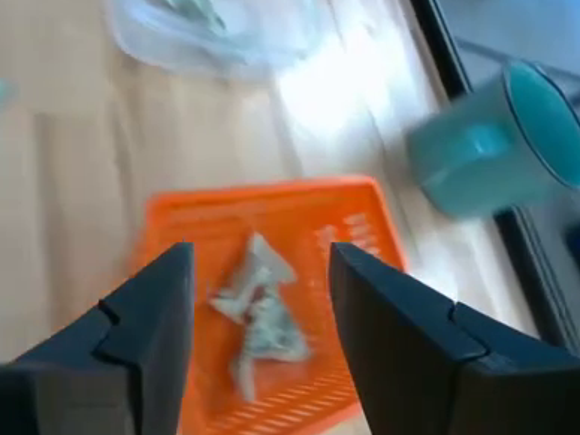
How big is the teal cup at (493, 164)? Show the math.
Physical size ≈ 13.4 cm
Edges: (435, 204), (572, 110)
Size in pixels = √((572 − 435)² + (204 − 110)²) = 166 px
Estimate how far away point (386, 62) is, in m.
0.456
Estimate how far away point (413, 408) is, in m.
0.073
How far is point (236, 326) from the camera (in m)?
0.265
